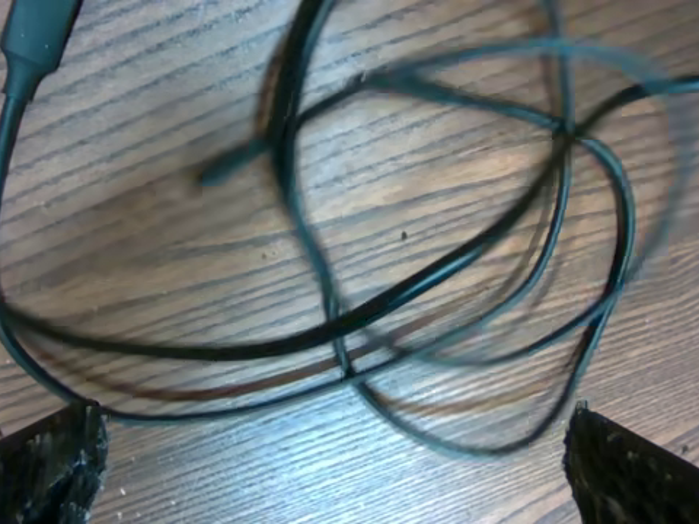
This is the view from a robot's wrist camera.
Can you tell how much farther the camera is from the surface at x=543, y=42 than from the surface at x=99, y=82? About 2.9 cm.
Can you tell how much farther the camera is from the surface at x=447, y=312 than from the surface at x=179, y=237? About 2.9 cm.
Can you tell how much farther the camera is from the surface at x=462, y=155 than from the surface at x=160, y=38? About 3.1 cm.
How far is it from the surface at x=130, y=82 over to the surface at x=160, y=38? About 1.7 cm.
